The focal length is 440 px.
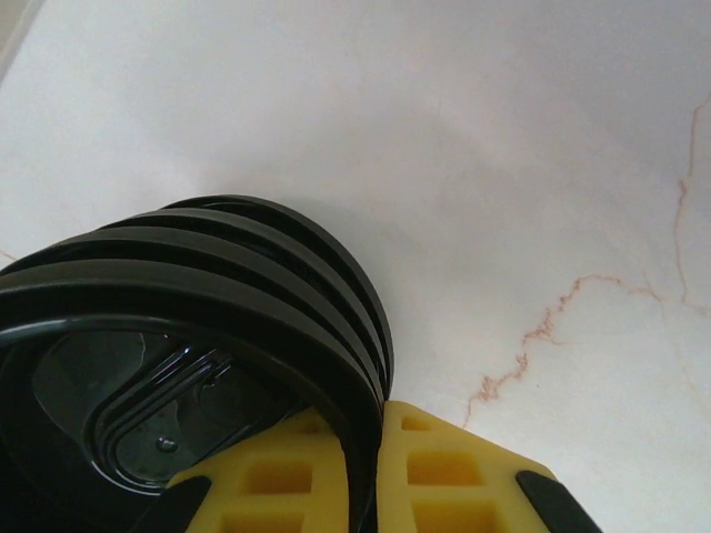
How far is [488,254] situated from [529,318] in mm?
21

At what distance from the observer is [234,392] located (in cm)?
9.4

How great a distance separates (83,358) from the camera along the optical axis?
9.0cm

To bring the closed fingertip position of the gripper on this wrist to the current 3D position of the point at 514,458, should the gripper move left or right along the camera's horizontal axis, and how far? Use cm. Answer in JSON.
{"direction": "right", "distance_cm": 2.3}

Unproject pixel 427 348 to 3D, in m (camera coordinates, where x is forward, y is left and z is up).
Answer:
(0.131, -0.021, -0.025)

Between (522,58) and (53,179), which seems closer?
(522,58)

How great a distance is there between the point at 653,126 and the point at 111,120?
16.7 centimetres

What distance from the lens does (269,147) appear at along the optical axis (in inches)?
5.38

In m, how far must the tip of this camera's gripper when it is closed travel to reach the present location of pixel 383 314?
0.037

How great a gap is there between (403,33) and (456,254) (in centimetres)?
6.4

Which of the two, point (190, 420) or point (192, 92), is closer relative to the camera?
point (190, 420)

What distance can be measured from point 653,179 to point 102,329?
125 millimetres

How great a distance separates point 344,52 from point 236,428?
0.106 m

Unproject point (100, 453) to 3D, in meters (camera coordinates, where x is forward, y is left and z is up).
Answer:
(0.100, 0.059, -0.043)

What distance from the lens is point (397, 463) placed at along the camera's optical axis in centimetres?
6.7

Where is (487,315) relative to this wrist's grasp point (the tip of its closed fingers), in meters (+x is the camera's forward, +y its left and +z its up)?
(0.031, -0.036, 0.021)

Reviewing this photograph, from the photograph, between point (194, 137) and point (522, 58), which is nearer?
point (522, 58)

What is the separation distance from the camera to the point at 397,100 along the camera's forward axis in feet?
0.408

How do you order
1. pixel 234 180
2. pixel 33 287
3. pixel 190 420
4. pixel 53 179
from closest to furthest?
pixel 33 287 < pixel 190 420 < pixel 234 180 < pixel 53 179

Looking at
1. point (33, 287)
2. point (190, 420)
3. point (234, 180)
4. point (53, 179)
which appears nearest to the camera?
point (33, 287)

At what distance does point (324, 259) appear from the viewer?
0.378ft

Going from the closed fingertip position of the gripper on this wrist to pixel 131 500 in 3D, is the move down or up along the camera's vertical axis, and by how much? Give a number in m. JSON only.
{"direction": "down", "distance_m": 0.022}

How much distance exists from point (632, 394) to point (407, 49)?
11.3 cm

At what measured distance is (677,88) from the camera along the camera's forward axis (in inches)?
4.16

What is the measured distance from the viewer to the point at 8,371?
3.40 inches

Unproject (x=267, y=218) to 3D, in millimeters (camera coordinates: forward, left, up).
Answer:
(116, 24, 13)

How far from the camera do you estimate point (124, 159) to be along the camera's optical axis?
152mm
